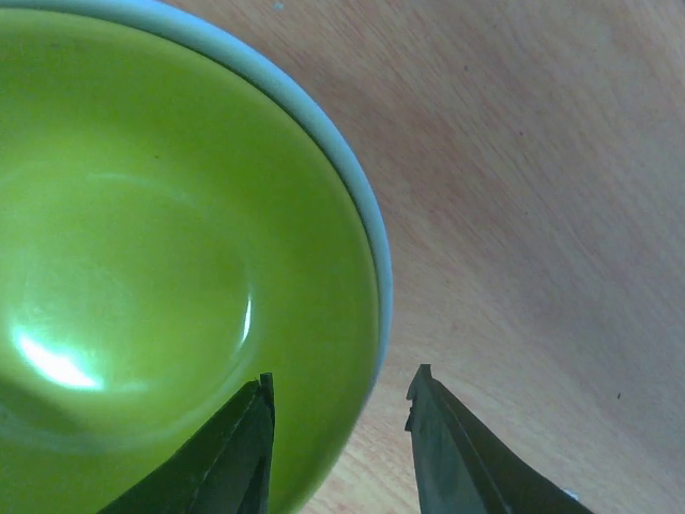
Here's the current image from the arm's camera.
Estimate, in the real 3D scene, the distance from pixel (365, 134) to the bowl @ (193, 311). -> Somewhere around 84 mm.
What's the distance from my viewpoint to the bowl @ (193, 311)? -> Estimated at 138 mm.
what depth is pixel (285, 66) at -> Somewhere near 136 mm.
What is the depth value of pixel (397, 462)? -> About 189 mm from the camera.
